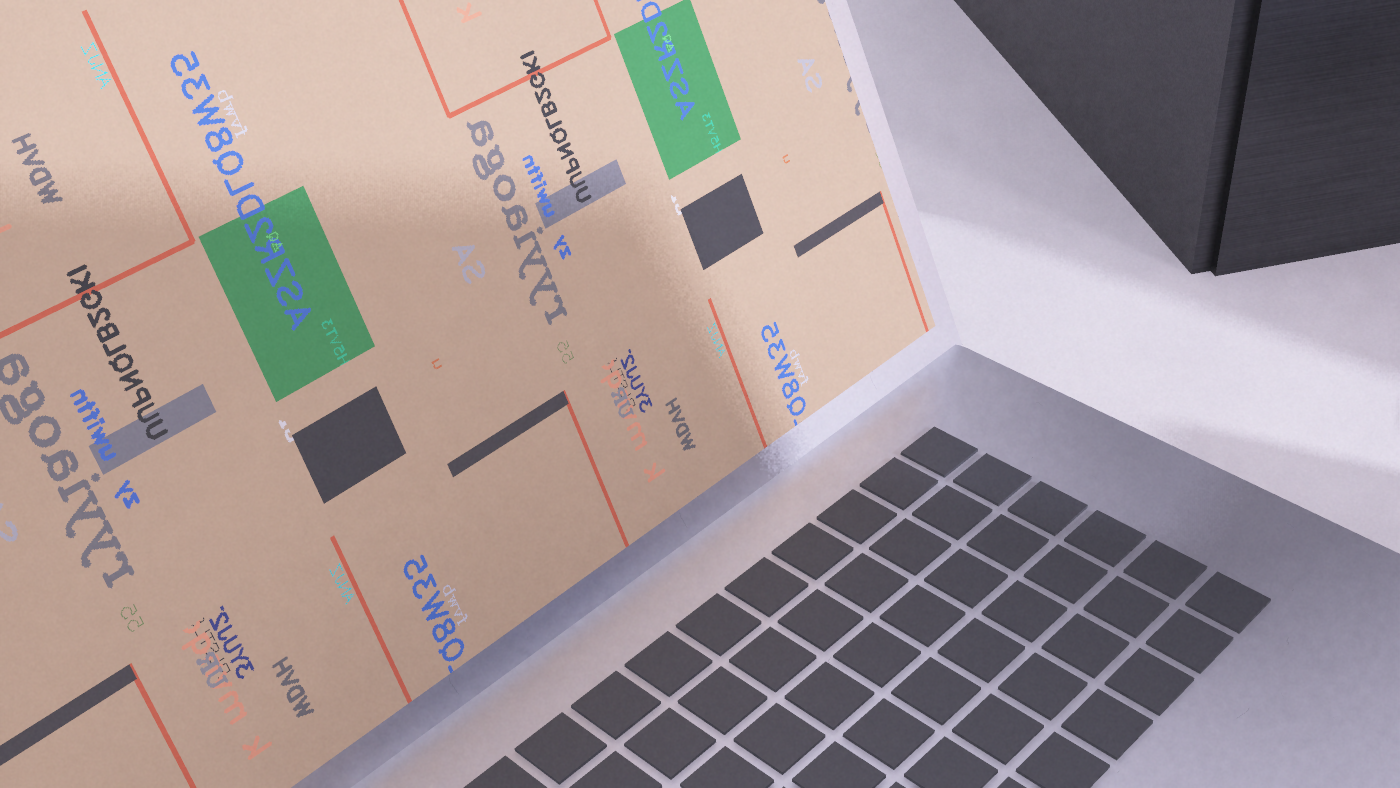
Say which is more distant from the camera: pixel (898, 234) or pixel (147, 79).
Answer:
Pixel (898, 234)
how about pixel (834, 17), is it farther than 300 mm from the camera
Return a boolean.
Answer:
True
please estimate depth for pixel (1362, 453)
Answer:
543 mm
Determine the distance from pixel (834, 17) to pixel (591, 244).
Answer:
115 mm
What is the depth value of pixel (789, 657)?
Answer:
465 mm
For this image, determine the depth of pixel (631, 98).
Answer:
488 mm
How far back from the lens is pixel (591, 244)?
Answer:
480 mm
